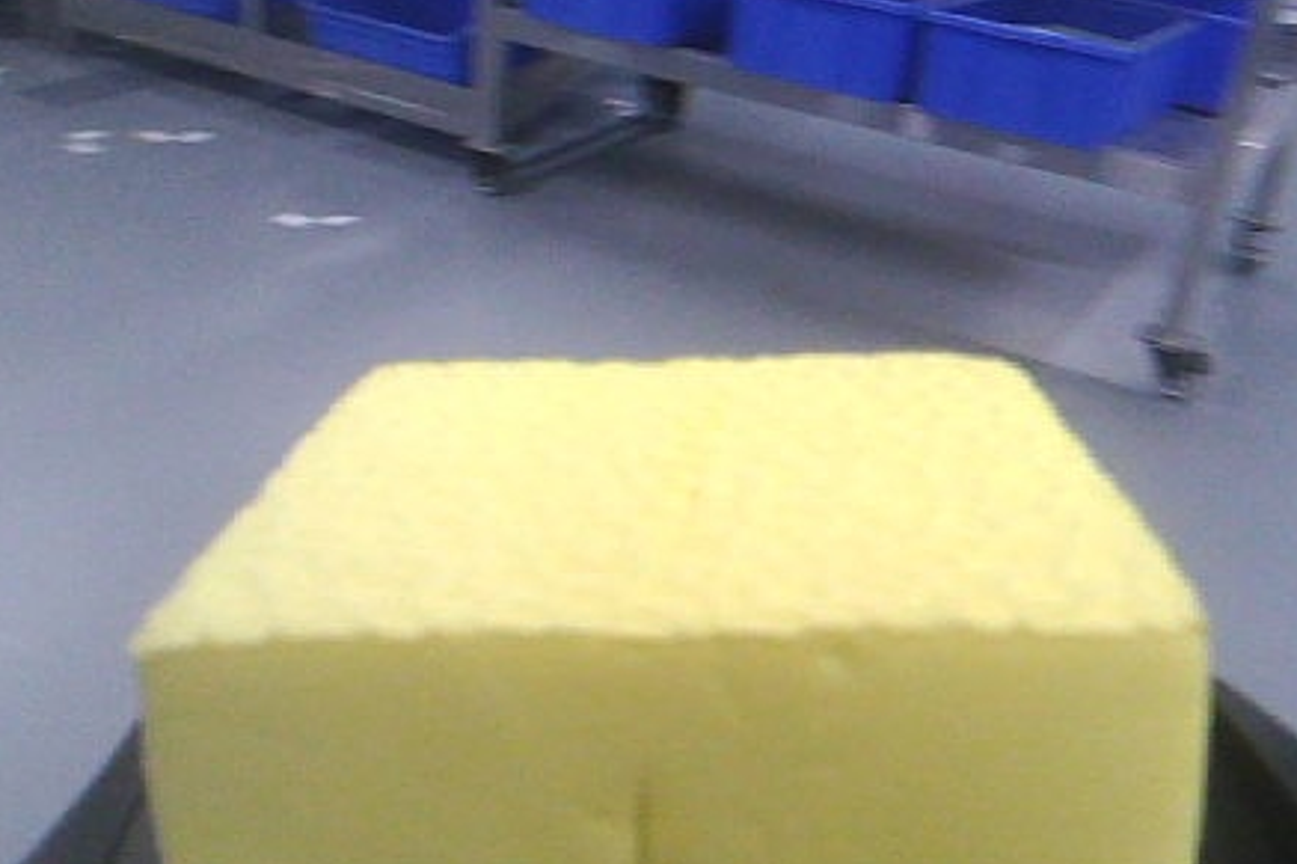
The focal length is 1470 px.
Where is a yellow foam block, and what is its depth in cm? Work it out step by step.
Position in the image: (681, 758)
Edges: (143, 748), (1206, 748)
Size in pixels = 1206 - 143 = 1063 px
Physical size ≈ 5.7 cm
Distance = focal length × physical size / size in pixels = 1470 × 5.7 / 1063 = 7.9 cm
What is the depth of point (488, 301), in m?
2.501
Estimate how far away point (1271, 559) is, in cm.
196.7
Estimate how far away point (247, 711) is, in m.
0.076
